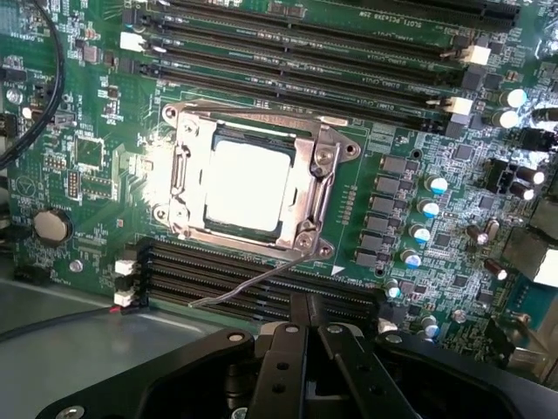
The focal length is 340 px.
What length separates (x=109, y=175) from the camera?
0.19m

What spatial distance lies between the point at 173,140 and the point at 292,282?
10.1cm

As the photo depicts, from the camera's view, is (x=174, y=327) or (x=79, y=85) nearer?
(x=79, y=85)

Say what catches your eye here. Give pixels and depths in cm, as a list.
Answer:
- green motherboard [78,114]: 18.4 cm
- thin metal lever [242,287]: 20.0 cm
- cpu [248,184]: 17.6 cm

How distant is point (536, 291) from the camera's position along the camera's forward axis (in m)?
0.17

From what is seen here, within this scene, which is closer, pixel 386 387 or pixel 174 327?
pixel 386 387

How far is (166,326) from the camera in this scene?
204mm

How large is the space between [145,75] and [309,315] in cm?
14.1

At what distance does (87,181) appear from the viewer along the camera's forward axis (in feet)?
0.64

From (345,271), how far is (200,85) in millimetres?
125

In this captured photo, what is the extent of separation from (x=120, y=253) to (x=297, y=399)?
0.550ft

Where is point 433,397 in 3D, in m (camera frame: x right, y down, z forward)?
(0.042, 0.050, 0.092)

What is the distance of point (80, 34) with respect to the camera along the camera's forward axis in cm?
17.1

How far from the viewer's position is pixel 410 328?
7.78 inches

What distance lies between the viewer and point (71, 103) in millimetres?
182

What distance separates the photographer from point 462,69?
0.15 m

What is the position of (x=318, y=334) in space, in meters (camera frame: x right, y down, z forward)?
(0.013, 0.040, 0.112)
